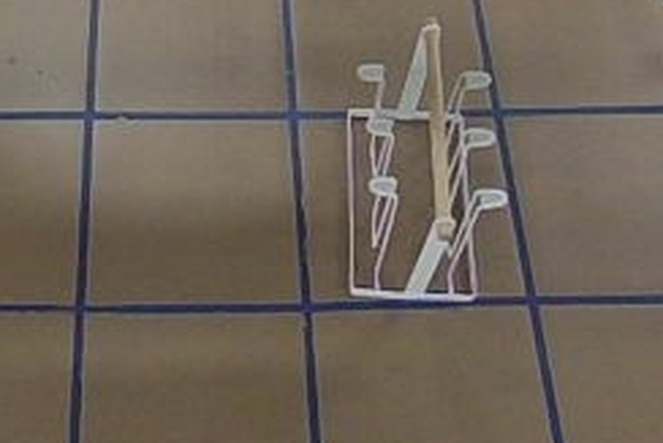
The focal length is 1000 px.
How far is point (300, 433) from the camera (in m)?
0.995
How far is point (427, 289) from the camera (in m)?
1.060
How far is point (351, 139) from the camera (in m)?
1.148
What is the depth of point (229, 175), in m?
1.143
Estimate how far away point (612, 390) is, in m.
1.011
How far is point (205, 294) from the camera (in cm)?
106.9
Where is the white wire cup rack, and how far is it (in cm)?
(414, 207), 111.4 cm
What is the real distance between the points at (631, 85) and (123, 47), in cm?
60.9
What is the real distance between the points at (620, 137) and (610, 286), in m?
0.191
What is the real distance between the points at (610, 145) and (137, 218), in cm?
54.9
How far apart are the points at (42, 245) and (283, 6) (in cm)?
43.5
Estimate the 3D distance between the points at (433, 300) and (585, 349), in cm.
15.9
